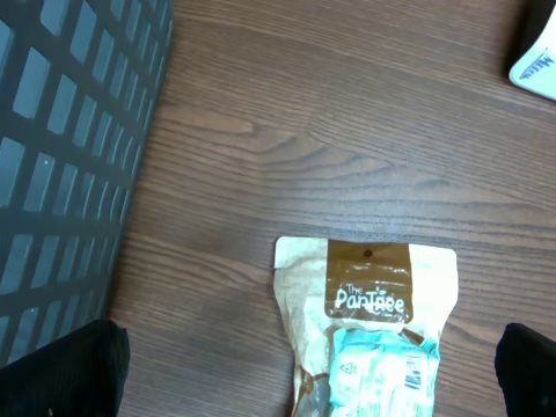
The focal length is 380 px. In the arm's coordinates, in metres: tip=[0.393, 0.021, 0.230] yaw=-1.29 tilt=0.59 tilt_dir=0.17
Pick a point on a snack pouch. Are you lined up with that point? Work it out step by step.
Snack pouch: at (366, 294)
Spot straight below the gripper: (283, 284)
Error right in the image ≈ 0.065 m
Error up in the image ≈ -0.007 m
Image right, in the arm's axes = (cos(yaw), sin(yaw)) = (cos(-1.29), sin(-1.29)) = (0.277, -0.961)
Image up, in the arm's axes = (-sin(yaw), cos(yaw)) = (0.961, 0.277)
Move = error right × image right + error up × image up = 0.065 × (0.277, -0.961) + (-0.007) × (0.961, 0.277) = (0.011, -0.064) m
Goal = tip + move = (0.393, 0.021) + (0.011, -0.064) = (0.404, -0.043) m
Distance to move = √(0.011² + (-0.064)²) = 0.065 m
Lined up (within 0.02 m)? 0.065 ≥ 0.02, so no
